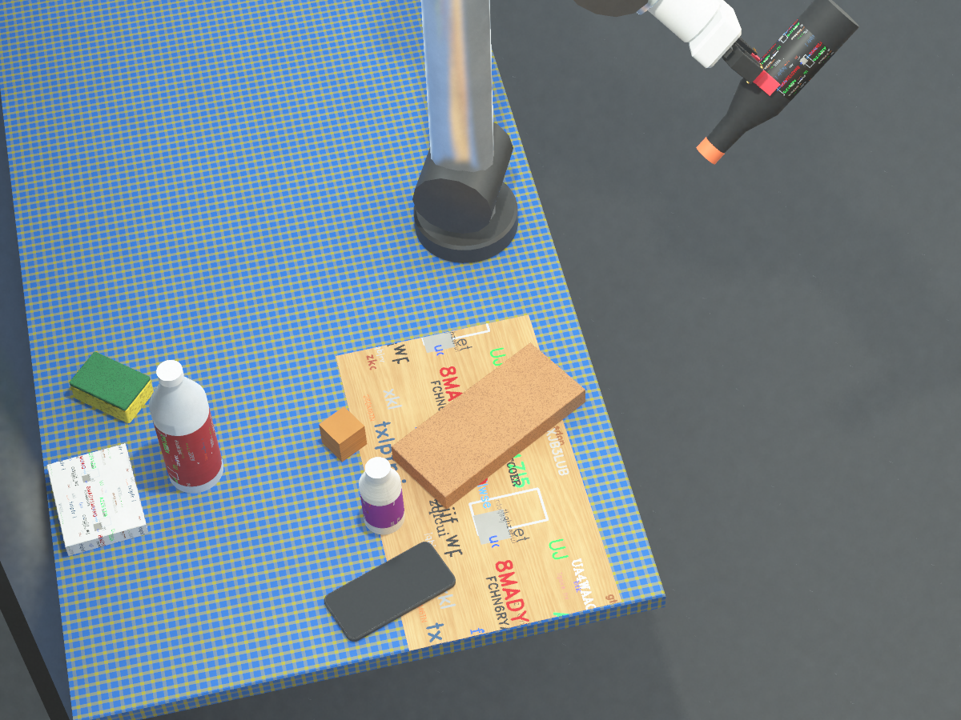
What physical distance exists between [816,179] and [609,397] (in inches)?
24.42

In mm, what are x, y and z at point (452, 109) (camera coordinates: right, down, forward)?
(-34, -310, 2536)

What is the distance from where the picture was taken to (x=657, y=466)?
11.177 ft

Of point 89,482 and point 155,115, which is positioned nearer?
point 89,482

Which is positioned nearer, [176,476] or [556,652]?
[176,476]

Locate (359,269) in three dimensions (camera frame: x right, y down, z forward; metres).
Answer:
(-0.161, -0.121, 2.738)

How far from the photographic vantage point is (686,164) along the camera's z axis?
3796mm

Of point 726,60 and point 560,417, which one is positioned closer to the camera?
point 726,60

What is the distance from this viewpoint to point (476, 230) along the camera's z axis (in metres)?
2.687

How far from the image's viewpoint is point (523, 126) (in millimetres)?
3865

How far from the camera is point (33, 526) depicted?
2352mm

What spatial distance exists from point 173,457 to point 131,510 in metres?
0.088

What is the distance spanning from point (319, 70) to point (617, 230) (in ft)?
2.984

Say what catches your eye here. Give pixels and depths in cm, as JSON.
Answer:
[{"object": "block", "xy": [343, 434], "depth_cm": 253.3}, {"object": "bottle", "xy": [786, 70], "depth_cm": 238.3}]

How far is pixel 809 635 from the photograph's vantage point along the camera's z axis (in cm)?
321.1

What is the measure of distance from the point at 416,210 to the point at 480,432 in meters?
0.366

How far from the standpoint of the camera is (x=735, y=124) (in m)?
2.422

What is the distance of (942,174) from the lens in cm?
375.9
